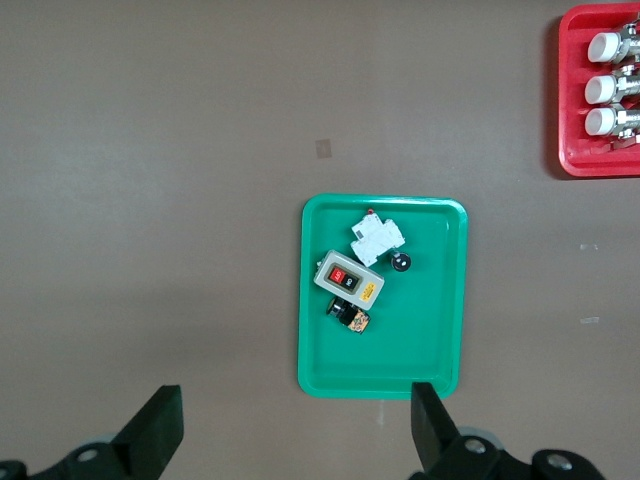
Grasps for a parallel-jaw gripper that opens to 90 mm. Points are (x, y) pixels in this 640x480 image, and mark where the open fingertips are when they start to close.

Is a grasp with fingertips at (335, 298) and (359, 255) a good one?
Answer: Yes

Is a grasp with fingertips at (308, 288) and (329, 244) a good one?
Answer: No

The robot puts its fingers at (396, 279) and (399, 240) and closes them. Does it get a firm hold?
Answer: Yes

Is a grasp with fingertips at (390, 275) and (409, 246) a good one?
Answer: Yes

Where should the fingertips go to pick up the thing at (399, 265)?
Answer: [[389, 272], [405, 246]]

